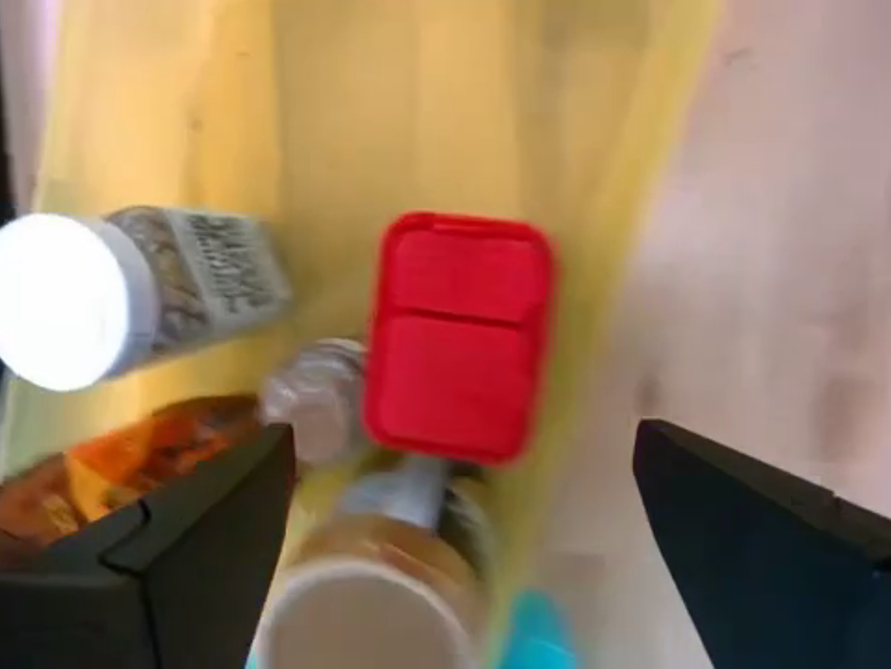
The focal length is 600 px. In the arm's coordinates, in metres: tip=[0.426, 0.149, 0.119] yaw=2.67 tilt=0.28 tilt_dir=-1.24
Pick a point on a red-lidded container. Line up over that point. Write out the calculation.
Red-lidded container: pixel (461, 335)
Where the gripper would land: (488, 385)
Offset right in the picture ≈ -0.007 m
Offset up in the picture ≈ 0.013 m
Picture right, in the arm's axes = (cos(yaw), sin(yaw)) = (cos(2.67), sin(2.67)) = (-0.891, 0.454)
Picture up, in the arm's axes = (-sin(yaw), cos(yaw)) = (-0.454, -0.891)
Move = offset right × picture right + offset up × picture up = -0.007 × (-0.891, 0.454) + 0.013 × (-0.454, -0.891) = (0.000, -0.015) m
Target = tip + move = (0.426, 0.149) + (0.000, -0.015) = (0.426, 0.134) m
Distance to move = √(0.000² + (-0.015)²) = 0.015 m
Lined up before moving (within 0.02 m)? 0.015 < 0.02, so yes
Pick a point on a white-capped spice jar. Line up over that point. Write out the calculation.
White-capped spice jar: pixel (91, 300)
Where the gripper would land: (488, 385)
Offset right in the picture ≈ -0.093 m
Offset up in the picture ≈ 0.024 m
Picture right, in the arm's axes = (cos(yaw), sin(yaw)) = (cos(2.67), sin(2.67)) = (-0.891, 0.454)
Picture up, in the arm's axes = (-sin(yaw), cos(yaw)) = (-0.454, -0.891)
Move = offset right × picture right + offset up × picture up = -0.093 × (-0.891, 0.454) + 0.024 × (-0.454, -0.891) = (0.072, -0.064) m
Target = tip + move = (0.426, 0.149) + (0.072, -0.064) = (0.498, 0.085) m
Distance to move = √(0.072² + (-0.064)²) = 0.096 m
Lined up before moving (within 0.02 m)? 0.096 ≥ 0.02, so no
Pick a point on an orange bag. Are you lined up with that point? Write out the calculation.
Orange bag: pixel (91, 472)
Where the gripper would land: (488, 385)
Offset right in the picture ≈ -0.123 m
Offset up in the picture ≈ -0.032 m
Picture right, in the arm's axes = (cos(yaw), sin(yaw)) = (cos(2.67), sin(2.67)) = (-0.891, 0.454)
Picture up, in the arm's axes = (-sin(yaw), cos(yaw)) = (-0.454, -0.891)
Move = offset right × picture right + offset up × picture up = -0.123 × (-0.891, 0.454) + (-0.032) × (-0.454, -0.891) = (0.124, -0.027) m
Target = tip + move = (0.426, 0.149) + (0.124, -0.027) = (0.550, 0.122) m
Distance to move = √(0.124² + (-0.027)²) = 0.127 m
Lined up (within 0.02 m)? 0.127 ≥ 0.02, so no
